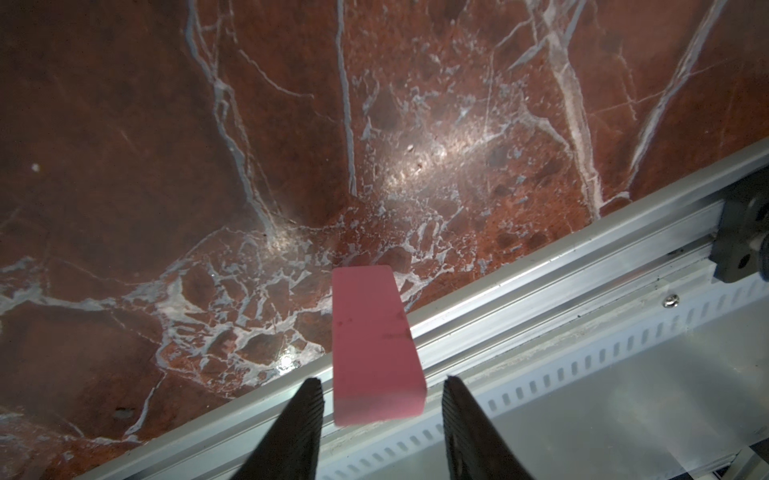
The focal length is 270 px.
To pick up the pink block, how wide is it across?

~28 mm.

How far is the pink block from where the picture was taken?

~83 mm.

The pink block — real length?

~59 mm.

